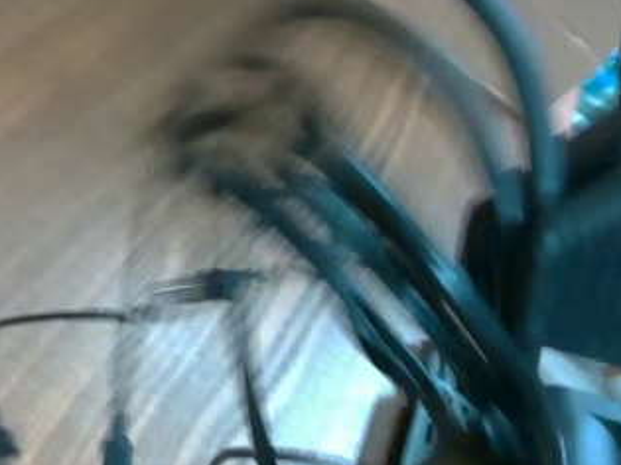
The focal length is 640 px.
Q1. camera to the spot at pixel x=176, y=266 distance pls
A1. 44.0cm

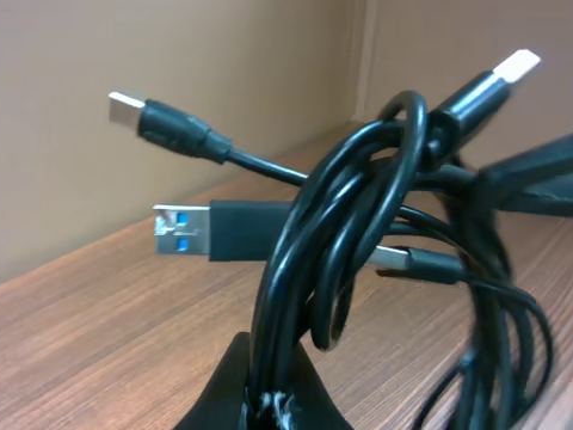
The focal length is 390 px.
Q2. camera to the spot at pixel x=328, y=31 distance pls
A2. 81.4cm

